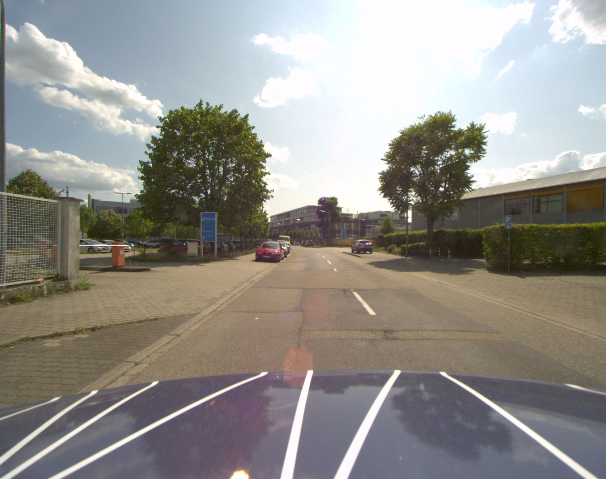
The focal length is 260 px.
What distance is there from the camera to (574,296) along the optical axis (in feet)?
25.5

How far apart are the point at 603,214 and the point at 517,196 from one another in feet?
23.6

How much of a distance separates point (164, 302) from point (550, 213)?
35.8 meters

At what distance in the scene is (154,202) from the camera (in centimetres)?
1826

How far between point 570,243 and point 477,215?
950 inches

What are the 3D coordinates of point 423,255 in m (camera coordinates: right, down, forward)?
(10.06, 1.30, 21.12)

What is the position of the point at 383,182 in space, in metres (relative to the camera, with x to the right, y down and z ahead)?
(7.19, -5.04, 22.86)

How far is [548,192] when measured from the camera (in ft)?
86.5

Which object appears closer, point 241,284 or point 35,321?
point 35,321

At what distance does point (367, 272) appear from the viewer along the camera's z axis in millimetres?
14411

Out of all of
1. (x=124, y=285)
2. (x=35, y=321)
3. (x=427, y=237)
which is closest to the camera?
(x=35, y=321)

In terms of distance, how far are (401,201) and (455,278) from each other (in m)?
10.3

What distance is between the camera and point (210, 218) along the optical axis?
17574 mm

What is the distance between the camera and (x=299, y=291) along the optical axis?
8399mm

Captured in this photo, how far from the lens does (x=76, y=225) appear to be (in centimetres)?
686

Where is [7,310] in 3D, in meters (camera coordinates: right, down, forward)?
(-5.98, 1.44, 5.41)

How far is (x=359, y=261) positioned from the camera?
75.8 feet

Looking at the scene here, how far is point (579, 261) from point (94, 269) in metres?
22.8

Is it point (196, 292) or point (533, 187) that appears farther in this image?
point (533, 187)

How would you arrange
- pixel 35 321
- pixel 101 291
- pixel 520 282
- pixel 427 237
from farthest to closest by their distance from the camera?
pixel 427 237
pixel 520 282
pixel 101 291
pixel 35 321

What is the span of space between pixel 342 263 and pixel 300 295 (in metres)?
14.0

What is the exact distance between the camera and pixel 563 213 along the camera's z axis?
990 inches

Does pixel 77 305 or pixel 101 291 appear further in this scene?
pixel 101 291
